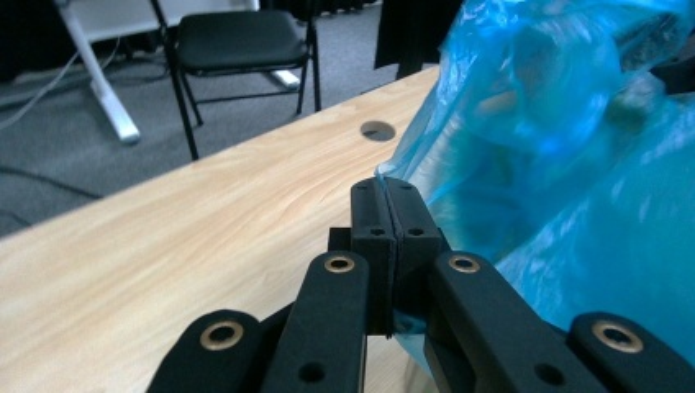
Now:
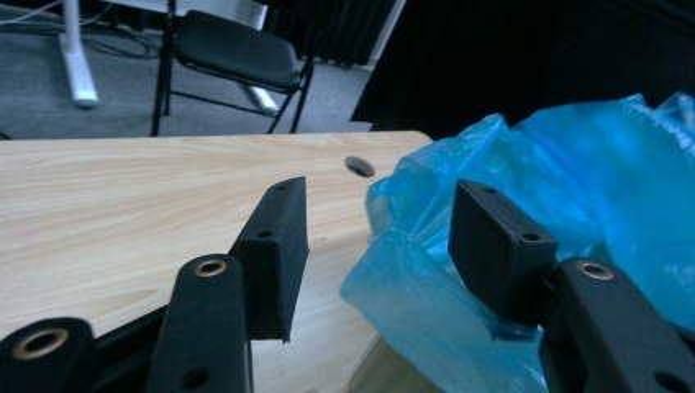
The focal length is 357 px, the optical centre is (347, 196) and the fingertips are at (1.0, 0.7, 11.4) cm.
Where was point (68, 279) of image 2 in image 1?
[121, 340]
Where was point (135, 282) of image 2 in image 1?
[178, 326]
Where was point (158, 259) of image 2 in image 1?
[194, 297]
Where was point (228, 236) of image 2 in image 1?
[256, 253]
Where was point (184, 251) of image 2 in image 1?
[216, 282]
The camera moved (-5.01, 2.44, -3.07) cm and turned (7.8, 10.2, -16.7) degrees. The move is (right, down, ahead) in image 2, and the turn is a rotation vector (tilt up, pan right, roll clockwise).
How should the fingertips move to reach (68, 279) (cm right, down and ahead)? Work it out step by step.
Match in image 1: (121, 340)
Lens distortion: small
Without the rotation = (121, 340) rotated by (-7.8, -10.2, 16.7) degrees = (-48, 329)
Parallax in x = -48 - 68 = -116 px
Pixels from centre = -48 - 347 = -395 px
Depth = (focal length · move right - pixels from centre · move ahead) / parallax = (357 · (-5.01) - (-395) · (-3.07)) / (-116) = (-1788.57 - 1212.65) / (-116) = -3001.22 / (-116) = 25.9 cm
Right of the camera ≈ -20.5 cm
Down from the camera ≈ 6.1 cm
From the fingertips = (right, down, depth) - fingertips = (-20.5, 6.1, 25.9) - (1.0, 0.7, 11.4) = (-21.5, 5.4, 14.5) cm
Between the fingers? no
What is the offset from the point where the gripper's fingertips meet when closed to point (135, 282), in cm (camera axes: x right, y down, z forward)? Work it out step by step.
Match in image 1: (178, 326)
Lens distortion: small
Without the rotation = (178, 326) rotated by (-7.8, -10.2, 16.7) degrees = (34, 328)
Parallax in x = 34 - 135 = -101 px
Pixels from centre = 34 - 347 = -313 px
Depth = (focal length · move right - pixels from centre · move ahead) / parallax = (357 · (-5.01) - (-313) · (-3.07)) / (-101) = (-1788.57 - 960.91) / (-101) = -2749.48 / (-101) = 27.2 cm
Right of the camera ≈ -16.3 cm
Down from the camera ≈ 6.6 cm
From the fingertips = (right, down, depth) - fingertips = (-16.3, 6.6, 27.2) - (1.0, 0.7, 11.4) = (-17.3, 5.9, 15.8) cm
Between the fingers? no
